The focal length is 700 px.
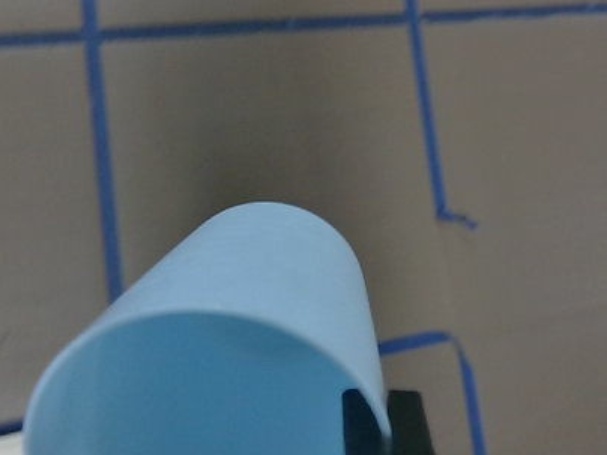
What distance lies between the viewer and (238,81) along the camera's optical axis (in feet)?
1.628

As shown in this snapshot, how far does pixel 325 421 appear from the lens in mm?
195

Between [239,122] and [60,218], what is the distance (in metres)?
0.135

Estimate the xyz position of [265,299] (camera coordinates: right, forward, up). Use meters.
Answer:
(-0.008, 0.142, -0.014)

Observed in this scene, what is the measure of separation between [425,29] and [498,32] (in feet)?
0.212

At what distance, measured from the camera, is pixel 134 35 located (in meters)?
0.478

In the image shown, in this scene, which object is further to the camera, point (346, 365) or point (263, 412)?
point (263, 412)

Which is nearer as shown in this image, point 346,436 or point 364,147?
point 346,436

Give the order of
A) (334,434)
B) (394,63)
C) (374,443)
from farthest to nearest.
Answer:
(394,63) → (334,434) → (374,443)

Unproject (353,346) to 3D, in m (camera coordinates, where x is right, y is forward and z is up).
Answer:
(0.011, 0.147, -0.025)

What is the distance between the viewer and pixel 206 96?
1.605ft

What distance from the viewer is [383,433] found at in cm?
13.9

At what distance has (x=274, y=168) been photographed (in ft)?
1.639

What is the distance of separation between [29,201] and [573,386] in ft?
1.380

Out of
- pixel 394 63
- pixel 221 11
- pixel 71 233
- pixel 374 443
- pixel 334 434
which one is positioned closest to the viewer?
pixel 374 443

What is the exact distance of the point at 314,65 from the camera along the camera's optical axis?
51.2cm

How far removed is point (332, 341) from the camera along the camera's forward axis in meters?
0.140

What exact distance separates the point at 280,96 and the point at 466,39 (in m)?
0.163

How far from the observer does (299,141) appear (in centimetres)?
50.6

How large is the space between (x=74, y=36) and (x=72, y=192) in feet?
0.345

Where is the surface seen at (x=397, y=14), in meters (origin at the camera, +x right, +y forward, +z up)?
(0.073, 0.531, 0.166)

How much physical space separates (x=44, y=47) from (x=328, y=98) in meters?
0.198

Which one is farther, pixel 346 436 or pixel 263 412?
pixel 263 412
